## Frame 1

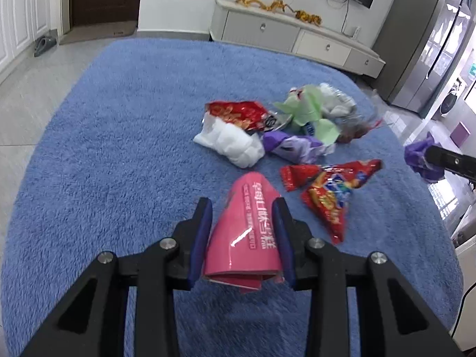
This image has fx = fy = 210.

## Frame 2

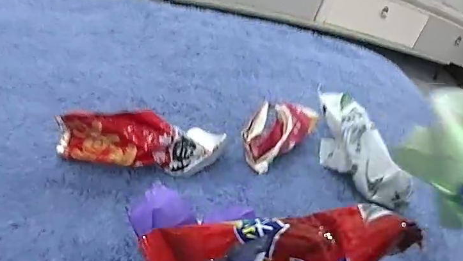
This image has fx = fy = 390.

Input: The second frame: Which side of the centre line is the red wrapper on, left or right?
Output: left
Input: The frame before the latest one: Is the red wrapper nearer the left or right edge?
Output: right
